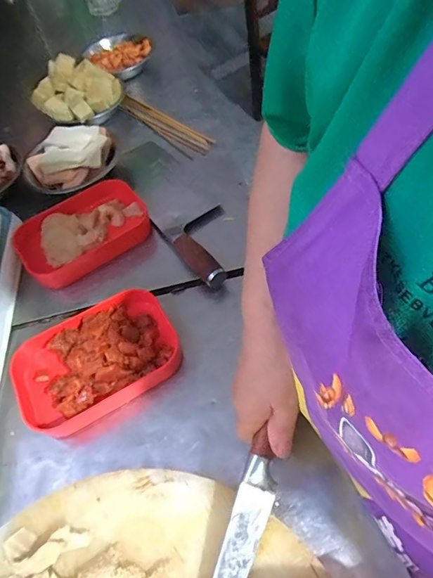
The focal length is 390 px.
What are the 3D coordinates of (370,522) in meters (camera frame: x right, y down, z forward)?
(0.148, 0.224, 0.378)

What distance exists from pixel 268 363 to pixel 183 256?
0.880 ft

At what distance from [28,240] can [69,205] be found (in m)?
0.08

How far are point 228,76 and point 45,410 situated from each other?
2.24m

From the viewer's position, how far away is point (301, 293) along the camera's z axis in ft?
0.77

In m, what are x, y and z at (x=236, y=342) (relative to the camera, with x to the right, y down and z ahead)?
(0.025, 0.066, 0.485)

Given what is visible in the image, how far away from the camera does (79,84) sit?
732 mm

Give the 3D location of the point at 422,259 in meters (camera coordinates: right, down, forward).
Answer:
(0.084, -0.012, 0.159)

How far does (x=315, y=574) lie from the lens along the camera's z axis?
0.33 meters

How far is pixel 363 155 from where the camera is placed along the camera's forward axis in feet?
0.59

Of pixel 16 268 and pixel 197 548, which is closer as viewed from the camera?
pixel 197 548

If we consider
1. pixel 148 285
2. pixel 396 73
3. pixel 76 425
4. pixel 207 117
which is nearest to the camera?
pixel 396 73

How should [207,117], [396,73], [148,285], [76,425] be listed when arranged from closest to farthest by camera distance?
[396,73] < [76,425] < [148,285] < [207,117]

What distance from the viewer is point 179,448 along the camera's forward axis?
42.8 centimetres

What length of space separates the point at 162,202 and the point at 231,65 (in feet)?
6.72

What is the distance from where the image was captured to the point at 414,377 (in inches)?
5.38

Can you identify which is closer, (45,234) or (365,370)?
(365,370)

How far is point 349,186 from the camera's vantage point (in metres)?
0.19

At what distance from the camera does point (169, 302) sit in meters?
0.54

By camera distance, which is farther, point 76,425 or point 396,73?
point 76,425

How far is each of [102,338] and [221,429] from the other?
0.17 m

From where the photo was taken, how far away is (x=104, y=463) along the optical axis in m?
0.43

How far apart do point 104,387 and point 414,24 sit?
42.4 centimetres
